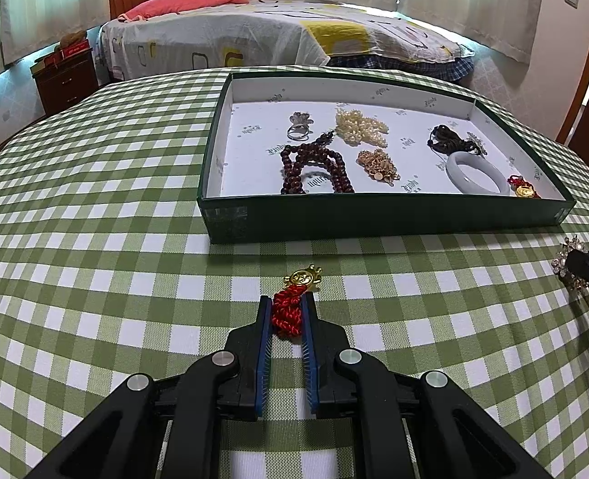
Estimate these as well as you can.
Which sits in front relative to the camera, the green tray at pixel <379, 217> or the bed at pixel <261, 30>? The green tray
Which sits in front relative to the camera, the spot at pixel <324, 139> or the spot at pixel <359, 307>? The spot at pixel <359, 307>
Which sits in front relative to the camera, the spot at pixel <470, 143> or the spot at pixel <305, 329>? The spot at pixel <305, 329>
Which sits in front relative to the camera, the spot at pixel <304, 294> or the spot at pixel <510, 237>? The spot at pixel <304, 294>
